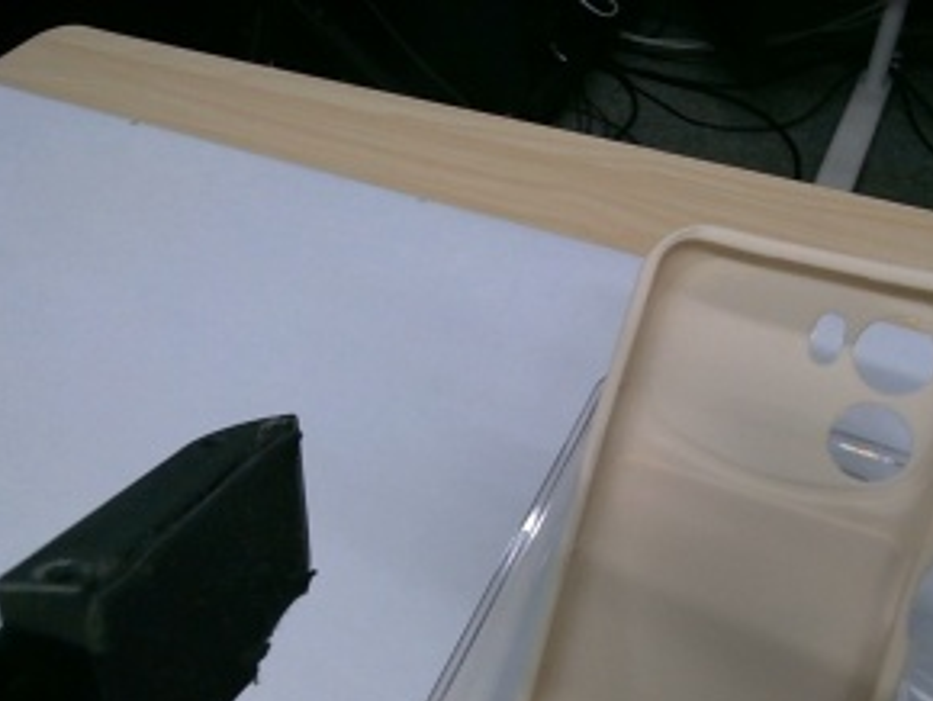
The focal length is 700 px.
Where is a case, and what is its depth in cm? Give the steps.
Location: (805, 358)
Edge pixels: (580, 484), (919, 574)
Size in the image = √((919 - 580)² + (574 - 484)²) = 351 px
True size ≈ 8.1 cm
Depth = focal length · true size / size in the image = 700 · 8.1 / 351 = 16.2 cm
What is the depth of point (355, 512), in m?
0.248
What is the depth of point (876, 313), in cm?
16.6
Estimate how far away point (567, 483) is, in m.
0.245
